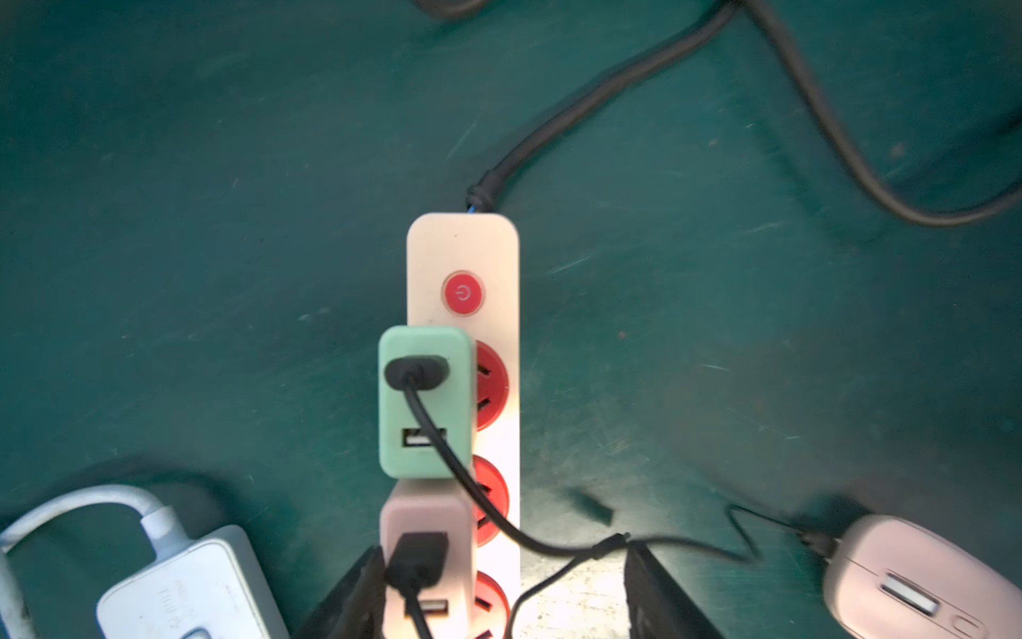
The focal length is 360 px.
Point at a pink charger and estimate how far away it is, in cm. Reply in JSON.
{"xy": [427, 515], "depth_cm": 9.7}
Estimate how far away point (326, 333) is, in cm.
17.0
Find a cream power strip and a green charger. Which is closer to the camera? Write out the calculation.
Cream power strip: pixel (464, 248), depth: about 14.6 cm
Green charger: pixel (427, 400), depth: about 9.8 cm
Comparison: 9.8 < 14.6
Closer to the camera: green charger
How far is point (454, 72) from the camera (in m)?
0.171
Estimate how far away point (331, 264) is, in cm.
17.0
